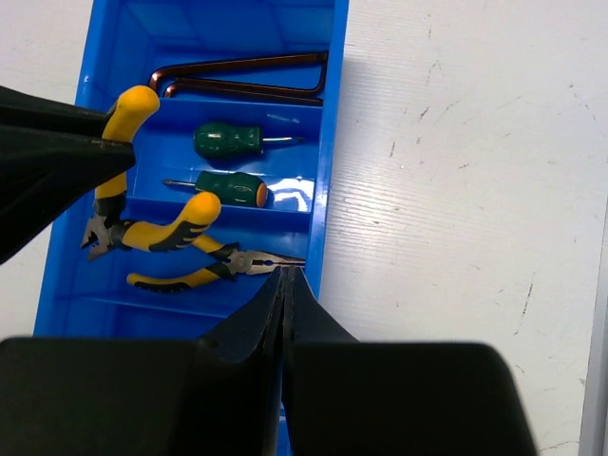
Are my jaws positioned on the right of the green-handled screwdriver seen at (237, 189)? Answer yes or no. yes
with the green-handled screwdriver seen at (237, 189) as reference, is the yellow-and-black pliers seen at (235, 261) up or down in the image down
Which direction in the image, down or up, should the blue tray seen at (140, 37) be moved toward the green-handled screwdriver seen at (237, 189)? down
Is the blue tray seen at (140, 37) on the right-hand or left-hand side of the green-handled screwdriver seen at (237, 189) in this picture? left
